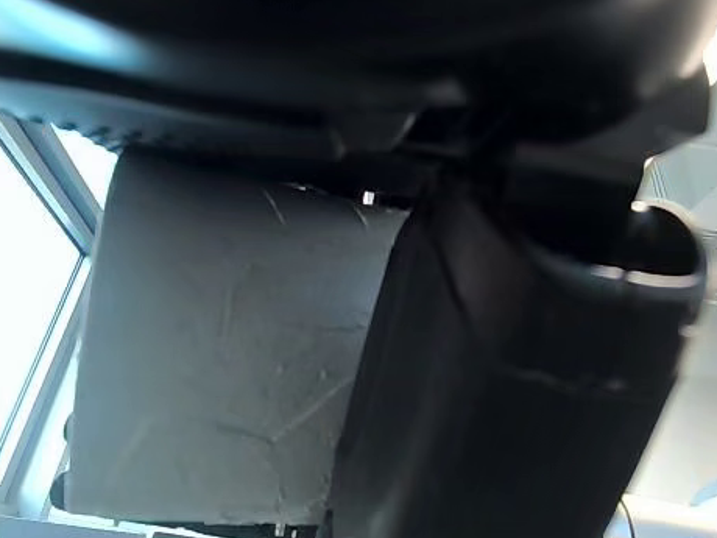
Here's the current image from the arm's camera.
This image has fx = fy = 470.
Input: How far does the camera sit from the spot at (226, 217)?
Output: 7.0 cm
Input: distance camera the spot at (192, 428)
Output: 6.9 cm
Input: depth from camera for the spot at (117, 320)
Output: 6.6 cm
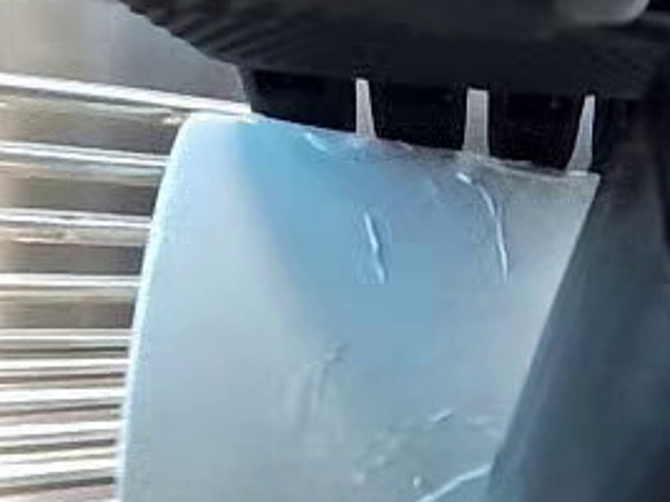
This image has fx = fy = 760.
Input: How far does the camera sit from the spot at (345, 372)?
Output: 9.3 cm
Input: distance camera the spot at (392, 194)
Output: 9.7 cm
Input: depth from camera for the spot at (174, 282)
Output: 9.3 cm
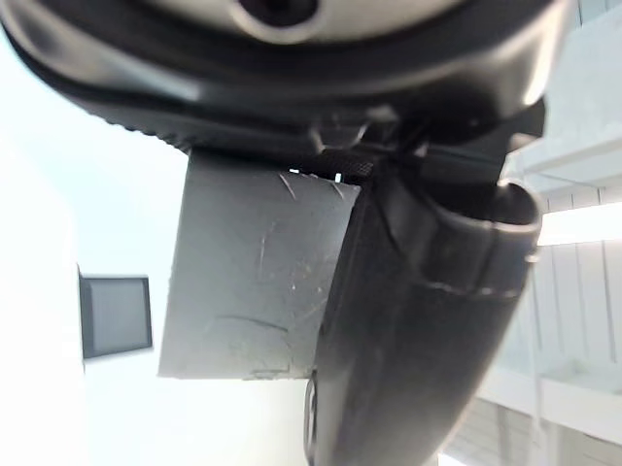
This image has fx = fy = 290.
Input: How far does the camera sit from the spot at (274, 232)?
Output: 8.1 cm
Input: distance camera the spot at (9, 350)
Output: 38.4 cm
Input: depth from camera for the spot at (48, 16)
Output: 4.0 cm
